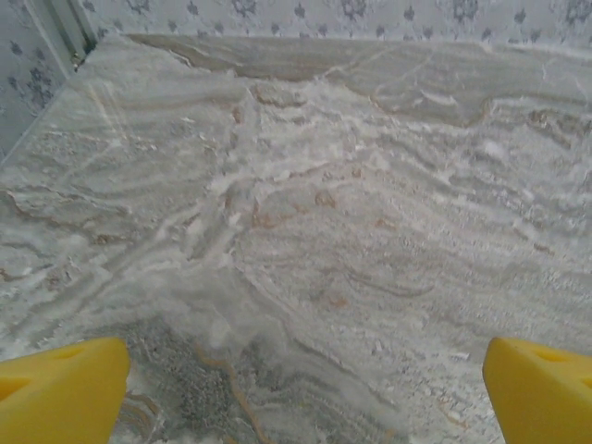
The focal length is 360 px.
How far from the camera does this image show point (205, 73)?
0.341 m

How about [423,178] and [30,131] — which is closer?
[423,178]

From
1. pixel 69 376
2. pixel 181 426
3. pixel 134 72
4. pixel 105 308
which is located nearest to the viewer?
pixel 69 376

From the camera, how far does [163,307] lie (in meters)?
0.200

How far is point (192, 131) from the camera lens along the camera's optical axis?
0.950 ft

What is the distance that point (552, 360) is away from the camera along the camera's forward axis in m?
0.079

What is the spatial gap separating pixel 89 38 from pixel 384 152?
0.363 metres

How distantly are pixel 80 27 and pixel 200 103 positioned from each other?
0.210 metres

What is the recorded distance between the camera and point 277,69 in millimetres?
344

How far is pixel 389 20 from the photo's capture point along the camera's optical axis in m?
0.390

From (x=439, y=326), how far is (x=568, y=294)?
0.080 meters

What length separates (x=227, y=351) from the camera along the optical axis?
0.186 metres

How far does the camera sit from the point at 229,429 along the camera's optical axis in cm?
16.4

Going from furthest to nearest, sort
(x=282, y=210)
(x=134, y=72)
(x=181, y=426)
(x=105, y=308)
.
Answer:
(x=134, y=72) > (x=282, y=210) > (x=105, y=308) > (x=181, y=426)

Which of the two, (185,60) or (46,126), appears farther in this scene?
(185,60)

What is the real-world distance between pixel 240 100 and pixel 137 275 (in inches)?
6.94

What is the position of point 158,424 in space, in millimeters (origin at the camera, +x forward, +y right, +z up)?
(166, -65, -93)

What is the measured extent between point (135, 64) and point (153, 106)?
0.077 meters

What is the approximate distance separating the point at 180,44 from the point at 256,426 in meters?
0.363

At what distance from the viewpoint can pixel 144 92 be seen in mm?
324

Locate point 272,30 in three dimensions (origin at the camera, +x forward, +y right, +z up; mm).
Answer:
(404, -31, 214)

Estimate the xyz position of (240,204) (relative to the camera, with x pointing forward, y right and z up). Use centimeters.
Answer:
(24.4, -4.0, 1.2)

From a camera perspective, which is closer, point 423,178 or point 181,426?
point 181,426
